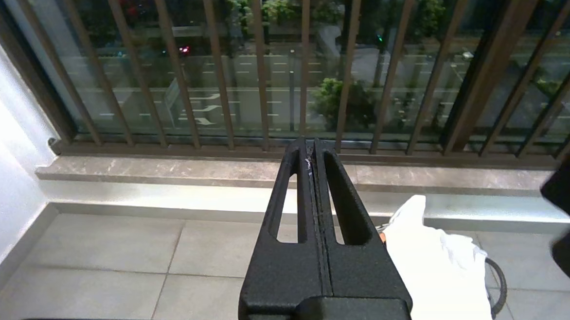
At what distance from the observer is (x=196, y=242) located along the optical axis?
1245 mm

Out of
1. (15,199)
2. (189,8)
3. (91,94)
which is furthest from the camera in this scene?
(15,199)

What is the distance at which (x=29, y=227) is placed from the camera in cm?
121.5

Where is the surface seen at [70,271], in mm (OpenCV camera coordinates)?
(-794, 413, 1163)

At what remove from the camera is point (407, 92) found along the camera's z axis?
987 mm

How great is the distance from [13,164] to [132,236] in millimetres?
491

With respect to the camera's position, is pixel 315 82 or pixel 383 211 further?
pixel 383 211

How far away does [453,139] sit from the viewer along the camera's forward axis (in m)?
1.052

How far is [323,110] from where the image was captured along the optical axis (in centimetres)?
104.6

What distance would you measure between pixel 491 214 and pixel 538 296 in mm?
296

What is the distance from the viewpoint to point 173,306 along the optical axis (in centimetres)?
107.1

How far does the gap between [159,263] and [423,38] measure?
114.8 centimetres

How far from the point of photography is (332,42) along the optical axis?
0.881m

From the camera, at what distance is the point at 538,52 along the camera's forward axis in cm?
84.8

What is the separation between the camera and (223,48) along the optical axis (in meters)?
0.907

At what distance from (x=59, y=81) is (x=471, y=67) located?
1313mm

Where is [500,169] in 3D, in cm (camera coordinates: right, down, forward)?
(75.3, 3.4, 111.7)

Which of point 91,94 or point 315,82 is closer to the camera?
point 315,82

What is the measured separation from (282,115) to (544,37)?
2.418 feet

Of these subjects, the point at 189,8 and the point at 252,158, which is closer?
the point at 189,8

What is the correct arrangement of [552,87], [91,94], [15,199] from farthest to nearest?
[15,199] > [91,94] > [552,87]

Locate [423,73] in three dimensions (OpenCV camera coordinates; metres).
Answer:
(0.404, -0.253, 0.937)

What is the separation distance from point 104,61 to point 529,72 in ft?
4.033
